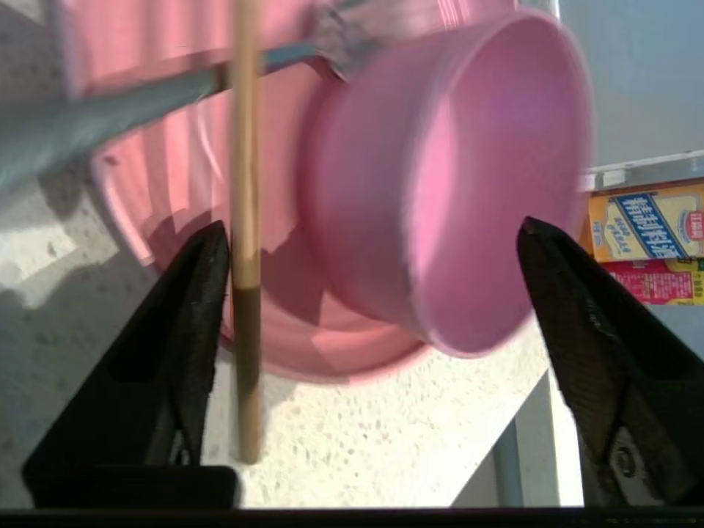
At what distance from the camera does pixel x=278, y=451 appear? 16.1 cm
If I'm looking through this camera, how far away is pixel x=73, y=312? 10.7 cm
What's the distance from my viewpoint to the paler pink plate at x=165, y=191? 12.6 cm
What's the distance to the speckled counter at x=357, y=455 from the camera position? 19.6 cm
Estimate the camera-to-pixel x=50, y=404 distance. 10.2 cm
